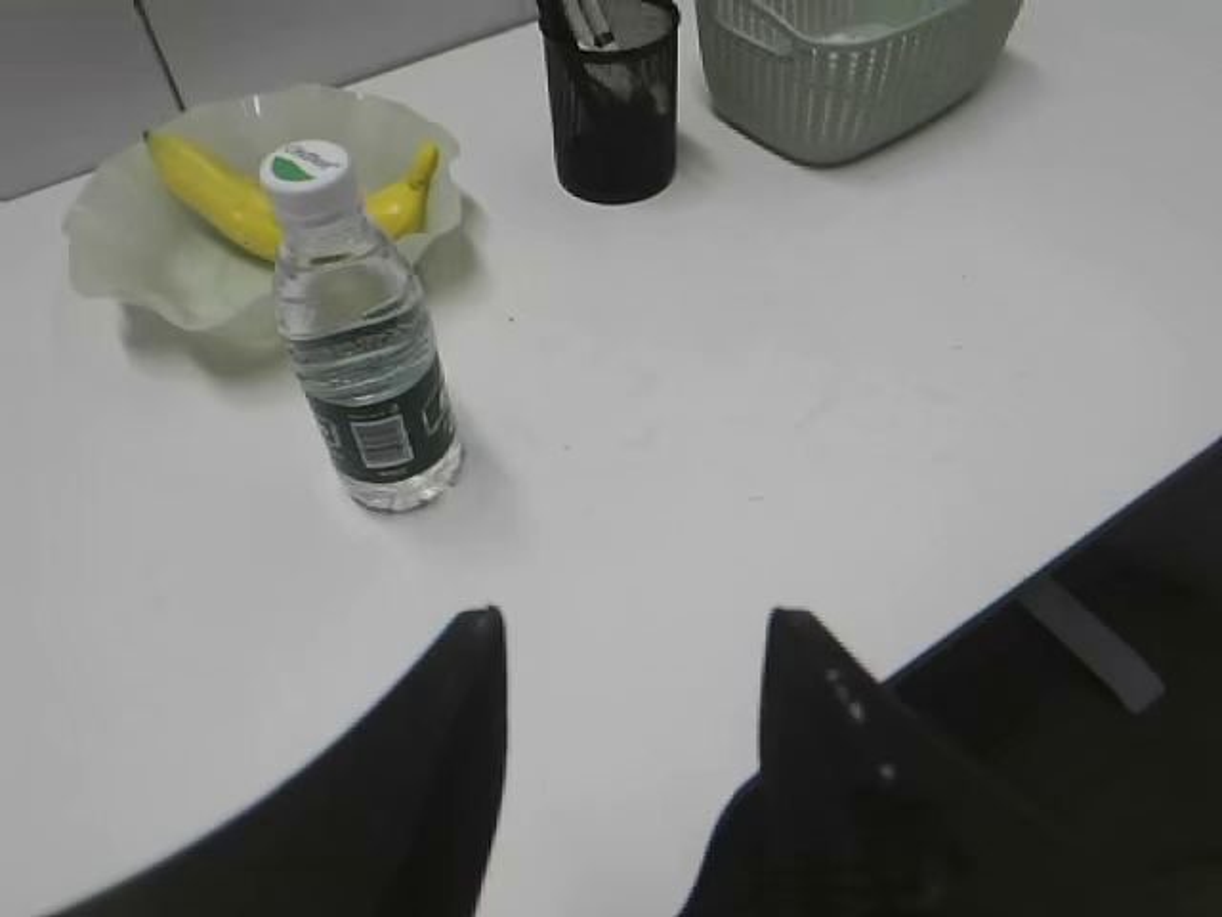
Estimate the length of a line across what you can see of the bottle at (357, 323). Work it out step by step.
Actual size ≈ 5.4 cm
Opposite edges: (286, 345), (423, 304)
Size in the image = √((423 − 286)² + (345 − 304)²) = 143 px
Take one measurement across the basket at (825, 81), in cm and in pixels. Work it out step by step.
Actual size ≈ 17.9 cm
Opposite edges: (707, 82), (982, 82)
Size in the image = 982 − 707 = 275 px
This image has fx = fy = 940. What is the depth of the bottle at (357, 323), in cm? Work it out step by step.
Depth = focal length × actual size ÷ size in the image = 940 × 5.4 ÷ 143 = 35.5 cm
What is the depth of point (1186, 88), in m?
0.648
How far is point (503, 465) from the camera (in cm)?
45.2
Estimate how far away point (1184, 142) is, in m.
0.606
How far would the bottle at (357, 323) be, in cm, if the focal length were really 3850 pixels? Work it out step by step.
Depth = focal length × actual size ÷ size in the image = 3850 × 5.4 ÷ 143 = 145.4 cm
